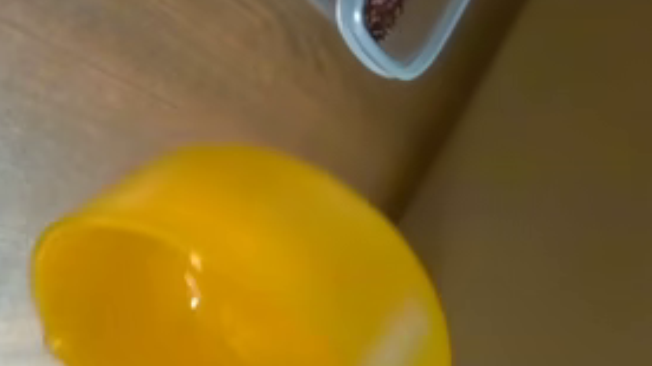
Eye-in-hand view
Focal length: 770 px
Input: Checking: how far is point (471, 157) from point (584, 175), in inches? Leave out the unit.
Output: 5.2
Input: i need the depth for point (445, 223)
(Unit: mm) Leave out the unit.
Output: 915
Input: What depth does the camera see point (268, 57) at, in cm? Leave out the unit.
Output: 53.0
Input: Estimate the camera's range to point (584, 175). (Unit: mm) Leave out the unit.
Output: 859
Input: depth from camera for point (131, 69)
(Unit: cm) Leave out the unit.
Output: 42.5
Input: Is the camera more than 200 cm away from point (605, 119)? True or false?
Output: False
